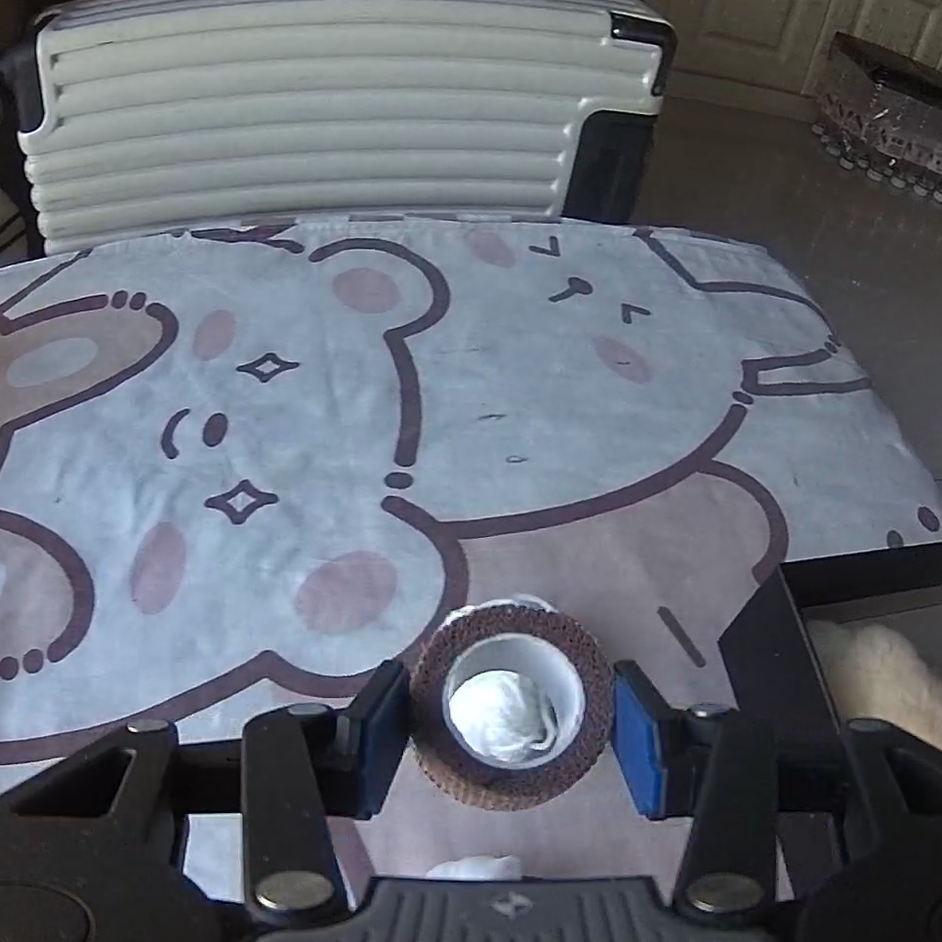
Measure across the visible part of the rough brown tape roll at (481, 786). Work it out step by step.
Actual size ≈ 4.2 cm
Edges: (511, 603), (511, 809)
Size in pixels = 809 - 603 = 206 px
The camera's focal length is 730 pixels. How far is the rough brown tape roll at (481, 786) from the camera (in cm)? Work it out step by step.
Depth = focal length * actual size / size in pixels = 730 * 4.2 / 206 = 14.9 cm
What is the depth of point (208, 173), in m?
0.461
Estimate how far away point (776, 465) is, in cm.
42.7
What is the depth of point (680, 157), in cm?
112.4
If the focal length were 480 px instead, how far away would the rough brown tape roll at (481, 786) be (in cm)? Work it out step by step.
Depth = focal length * actual size / size in pixels = 480 * 4.2 / 206 = 9.8 cm
